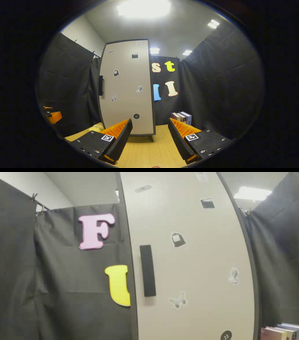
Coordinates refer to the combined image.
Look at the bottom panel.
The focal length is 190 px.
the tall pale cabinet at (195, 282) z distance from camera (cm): 49.0
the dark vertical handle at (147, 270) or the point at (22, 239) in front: dark vertical handle at (147, 270)
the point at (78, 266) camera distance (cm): 116.1
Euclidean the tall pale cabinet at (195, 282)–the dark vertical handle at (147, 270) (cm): 13.7
